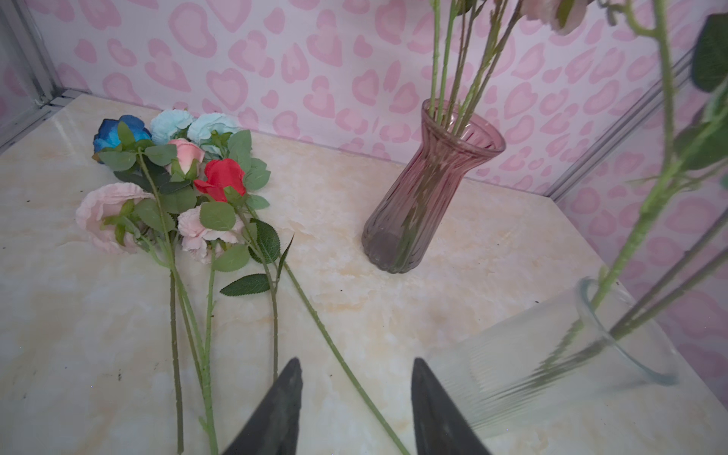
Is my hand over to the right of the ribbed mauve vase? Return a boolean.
False

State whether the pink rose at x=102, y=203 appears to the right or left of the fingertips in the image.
Left.

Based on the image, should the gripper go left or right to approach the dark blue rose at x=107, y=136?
Left.

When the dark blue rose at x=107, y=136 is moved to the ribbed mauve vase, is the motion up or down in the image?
Down.

